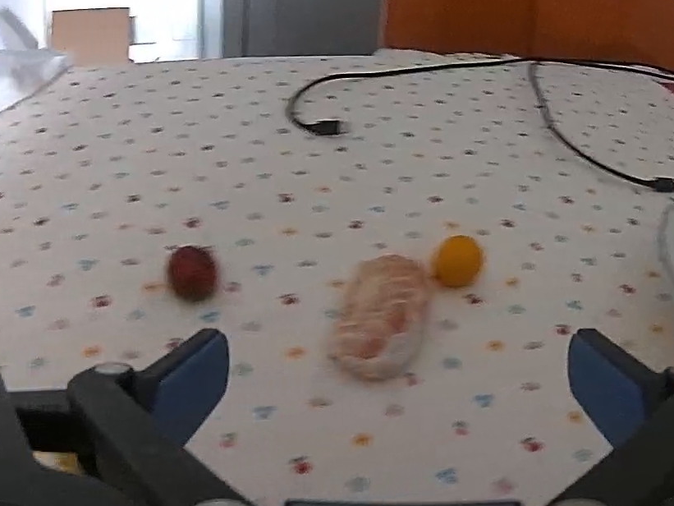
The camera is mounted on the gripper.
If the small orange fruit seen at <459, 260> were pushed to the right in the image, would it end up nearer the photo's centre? no
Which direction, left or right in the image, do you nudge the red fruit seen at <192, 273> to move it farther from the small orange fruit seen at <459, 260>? left
